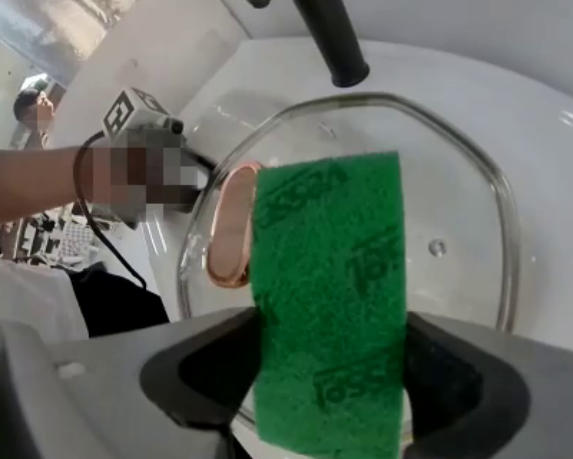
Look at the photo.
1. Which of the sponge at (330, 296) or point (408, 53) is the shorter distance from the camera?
The sponge at (330, 296).
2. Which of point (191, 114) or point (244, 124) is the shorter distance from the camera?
Point (244, 124).
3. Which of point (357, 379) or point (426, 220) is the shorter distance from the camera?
Point (357, 379).
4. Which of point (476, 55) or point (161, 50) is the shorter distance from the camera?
Point (476, 55).
